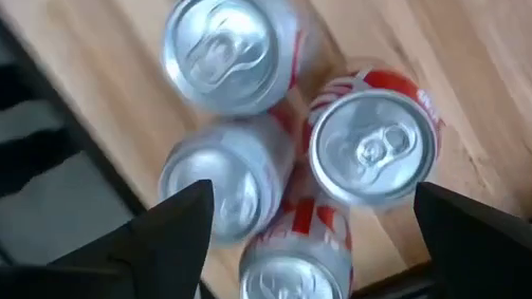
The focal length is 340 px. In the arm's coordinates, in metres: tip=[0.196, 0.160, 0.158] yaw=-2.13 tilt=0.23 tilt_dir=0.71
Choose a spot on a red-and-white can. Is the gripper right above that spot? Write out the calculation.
Red-and-white can: at (374, 146)
Spot straight below the gripper: (337, 144)
Error right in the picture ≈ 0.016 m
Error up in the picture ≈ 0.001 m
Picture right, in the arm's axes = (cos(yaw), sin(yaw)) = (cos(-2.13), sin(-2.13)) = (-0.531, -0.848)
Picture up, in the arm's axes = (-sin(yaw), cos(yaw)) = (0.848, -0.531)
Move = error right × picture right + error up × picture up = 0.016 × (-0.531, -0.848) + 0.001 × (0.848, -0.531) = (-0.008, -0.014) m
Target = tip + move = (0.196, 0.160) + (-0.008, -0.014) = (0.188, 0.146) m
Length of the move = √((-0.008)² + (-0.014)²) = 0.016 m
Lined up (within 0.02 m)? 0.016 < 0.02, so yes
